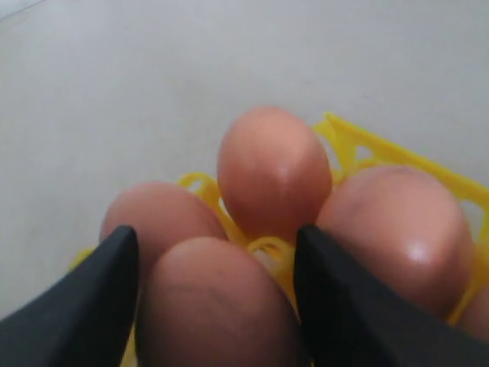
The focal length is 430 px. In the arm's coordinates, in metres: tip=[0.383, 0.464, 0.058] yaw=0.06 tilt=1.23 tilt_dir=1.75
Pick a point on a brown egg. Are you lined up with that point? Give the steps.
Brown egg: at (273, 172)
Where the gripper would land if it went straight down: (271, 360)
Offset right in the image ≈ 0.018 m
Offset up in the image ≈ 0.027 m
Image right, in the arm's axes = (cos(yaw), sin(yaw)) = (cos(0.06), sin(0.06)) = (0.998, 0.060)
Image up, in the arm's axes = (-sin(yaw), cos(yaw)) = (-0.060, 0.998)
Move = offset right · image right + offset up · image up = 0.018 · (0.998, 0.060) + 0.027 · (-0.060, 0.998) = (0.016, 0.028) m
New position = tip + move = (0.383, 0.464) + (0.016, 0.028) = (0.399, 0.492) m
Length of the move = √(0.016² + 0.028²) = 0.032 m
Lined up (within 0.02 m)? 0.032 ≥ 0.02, so no
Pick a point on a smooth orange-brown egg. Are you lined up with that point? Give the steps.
Smooth orange-brown egg: at (479, 319)
Where the gripper would land if it went straight down: (271, 360)
Offset right in the image ≈ 0.058 m
Offset up in the image ≈ -0.025 m (as if seen from straight overhead; perspective puts the point's pixel above the landing spot)
Image right, in the arm's axes = (cos(yaw), sin(yaw)) = (cos(0.06), sin(0.06)) = (0.998, 0.060)
Image up, in the arm's axes = (-sin(yaw), cos(yaw)) = (-0.060, 0.998)
Move = offset right · image right + offset up · image up = 0.058 · (0.998, 0.060) + (-0.025) · (-0.060, 0.998) = (0.059, -0.021) m
New position = tip + move = (0.383, 0.464) + (0.059, -0.021) = (0.442, 0.443) m
Length of the move = √(0.059² + (-0.021)²) = 0.063 m
Lined up (within 0.02 m)? 0.063 ≥ 0.02, so no
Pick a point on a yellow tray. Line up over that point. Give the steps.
Yellow tray: at (349, 141)
Where the gripper would land if it went straight down: (271, 360)
Offset right in the image ≈ 0.054 m
Offset up in the image ≈ 0.109 m
Image right, in the arm's axes = (cos(yaw), sin(yaw)) = (cos(0.06), sin(0.06)) = (0.998, 0.060)
Image up, in the arm's axes = (-sin(yaw), cos(yaw)) = (-0.060, 0.998)
Move = offset right · image right + offset up · image up = 0.054 · (0.998, 0.060) + 0.109 · (-0.060, 0.998) = (0.047, 0.112) m
New position = tip + move = (0.383, 0.464) + (0.047, 0.112) = (0.430, 0.576) m
Length of the move = √(0.047² + 0.112²) = 0.121 m
Already lined up (within 0.02 m)? 0.121 ≥ 0.02, so no
